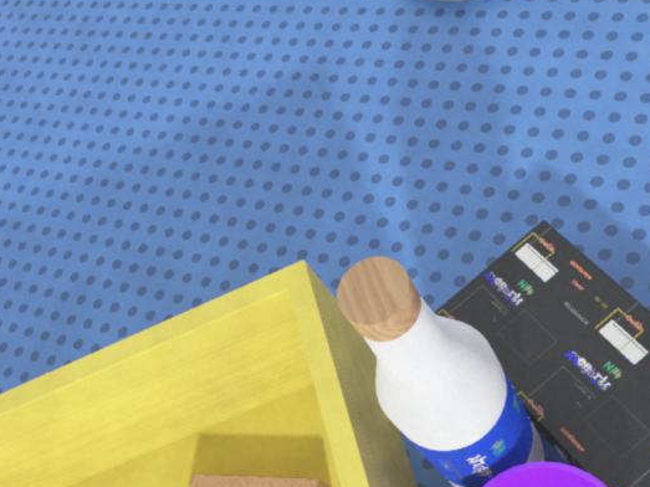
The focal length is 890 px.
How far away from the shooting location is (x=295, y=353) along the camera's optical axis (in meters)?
0.563

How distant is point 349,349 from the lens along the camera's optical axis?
52.3 cm

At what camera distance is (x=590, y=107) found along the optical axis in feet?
2.070

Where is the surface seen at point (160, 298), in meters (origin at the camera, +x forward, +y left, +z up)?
(0.691, 0.127, -0.043)

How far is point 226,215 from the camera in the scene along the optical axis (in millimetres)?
707

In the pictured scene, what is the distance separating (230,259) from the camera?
2.246 feet

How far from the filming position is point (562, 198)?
604 millimetres

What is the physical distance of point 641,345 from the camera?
0.494 metres

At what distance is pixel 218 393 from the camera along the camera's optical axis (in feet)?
1.902

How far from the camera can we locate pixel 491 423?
16.55 inches
